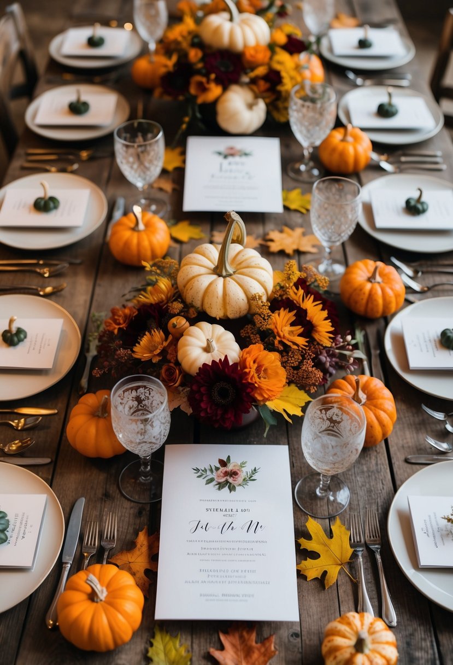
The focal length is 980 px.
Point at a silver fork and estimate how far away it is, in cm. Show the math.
Location: (376, 549)
Edge pixels: (367, 508), (391, 626)
Apparent size = √((391 − 367)² + (626 − 508)²) = 120 px
Physical size ≈ 14.9 cm
Distance = focal length × physical size ÷ apparent size = 980 × 14.9 ÷ 120 = 121.7 cm
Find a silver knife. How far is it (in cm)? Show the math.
Location: (67, 558)
Edge pixels: (49, 627), (82, 496)
Apparent size = √((82 − 49)² + (627 − 496)²) = 135 px
Physical size ≈ 16.4 cm
Distance = focal length × physical size ÷ apparent size = 980 × 16.4 ÷ 135 = 119.1 cm
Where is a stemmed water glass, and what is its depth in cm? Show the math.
Location: (329, 453)
Edge pixels: (318, 517), (339, 396)
Apparent size = √((339 − 318)² + (517 − 396)²) = 123 px
Physical size ≈ 15.3 cm
Distance = focal length × physical size ÷ apparent size = 980 × 15.3 ÷ 123 = 121.9 cm
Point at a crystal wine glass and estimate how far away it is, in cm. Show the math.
Location: (141, 433)
Edge pixels: (139, 374), (144, 502)
Apparent size = √((144 − 139)² + (502 − 374)²) = 128 px
Physical size ≈ 16.0 cm
Distance = focal length × physical size ÷ apparent size = 980 × 16.0 ÷ 128 = 122.5 cm
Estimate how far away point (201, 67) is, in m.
1.738
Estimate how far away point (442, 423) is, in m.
1.343
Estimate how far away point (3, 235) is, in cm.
159.9
